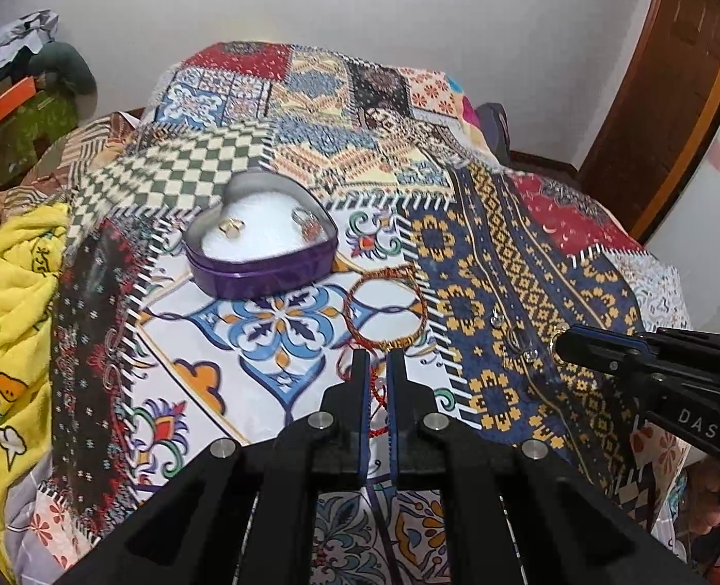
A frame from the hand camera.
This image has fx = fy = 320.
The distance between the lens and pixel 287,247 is 19.9 centimetres.
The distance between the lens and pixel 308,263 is 19.6 centimetres.
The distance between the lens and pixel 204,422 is 13.6 centimetres.
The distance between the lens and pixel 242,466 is 6.6 centimetres.
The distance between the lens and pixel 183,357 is 15.4 centimetres.
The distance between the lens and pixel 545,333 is 21.5 centimetres.
